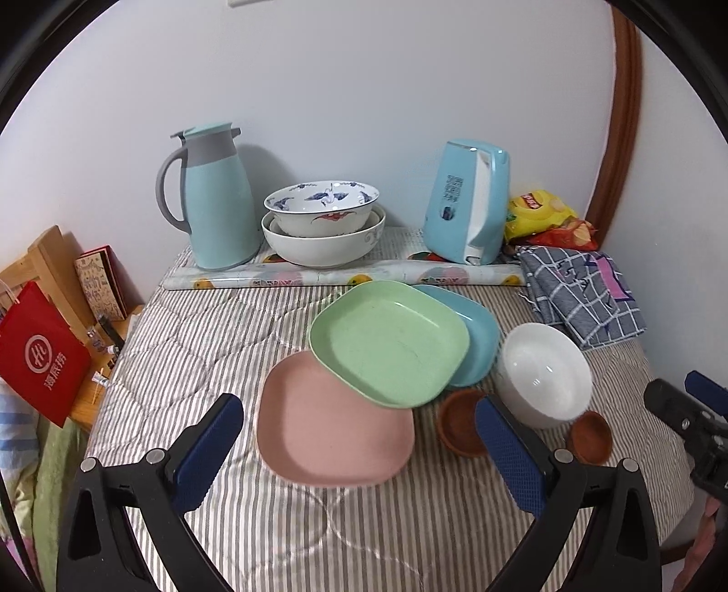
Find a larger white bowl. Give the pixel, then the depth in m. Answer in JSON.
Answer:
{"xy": [323, 244], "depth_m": 0.355}

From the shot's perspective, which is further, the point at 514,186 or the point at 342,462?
the point at 514,186

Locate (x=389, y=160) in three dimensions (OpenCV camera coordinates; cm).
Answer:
(5.6, -29.3, 46.4)

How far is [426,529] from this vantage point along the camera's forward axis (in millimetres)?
190

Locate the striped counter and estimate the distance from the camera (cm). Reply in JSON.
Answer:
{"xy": [255, 542], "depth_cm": 17.4}

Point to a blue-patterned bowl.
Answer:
(323, 205)

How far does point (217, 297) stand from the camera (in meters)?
0.391

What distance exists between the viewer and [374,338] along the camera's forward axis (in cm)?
30.0

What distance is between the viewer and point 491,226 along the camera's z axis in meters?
0.339

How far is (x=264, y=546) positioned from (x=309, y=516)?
0.174ft

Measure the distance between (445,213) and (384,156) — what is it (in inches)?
6.62

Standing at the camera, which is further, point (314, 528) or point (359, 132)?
point (359, 132)

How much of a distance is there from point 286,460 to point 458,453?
0.155m

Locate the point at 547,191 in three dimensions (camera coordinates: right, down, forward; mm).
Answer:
(406, -271, 461)

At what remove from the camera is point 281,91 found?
356 millimetres

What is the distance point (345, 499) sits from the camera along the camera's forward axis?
21.2cm

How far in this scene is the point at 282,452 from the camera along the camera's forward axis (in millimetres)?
233

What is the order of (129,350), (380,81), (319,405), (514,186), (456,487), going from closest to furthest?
(456,487)
(319,405)
(129,350)
(380,81)
(514,186)

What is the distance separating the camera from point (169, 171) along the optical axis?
419mm

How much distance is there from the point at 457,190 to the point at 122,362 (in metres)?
0.567

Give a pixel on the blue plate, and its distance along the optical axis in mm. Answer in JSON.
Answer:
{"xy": [478, 333], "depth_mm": 338}
